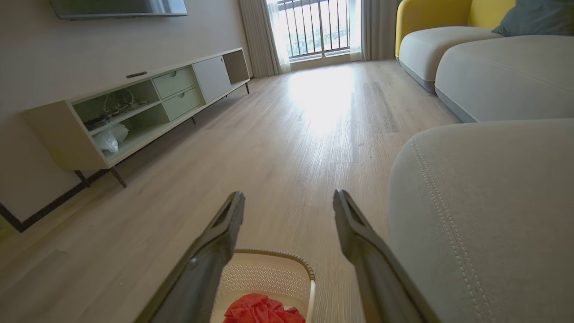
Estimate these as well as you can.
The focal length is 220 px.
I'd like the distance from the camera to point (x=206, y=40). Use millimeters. 2381 mm.
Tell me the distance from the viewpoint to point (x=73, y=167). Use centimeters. Depth: 113.2 cm.
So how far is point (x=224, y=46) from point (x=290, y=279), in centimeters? roughly 288.1 cm
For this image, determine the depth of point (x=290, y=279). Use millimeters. It's about 469 mm away.
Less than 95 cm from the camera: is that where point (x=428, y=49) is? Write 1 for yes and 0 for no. 0
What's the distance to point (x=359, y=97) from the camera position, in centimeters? Point (x=359, y=97) sits about 173.1 cm away.
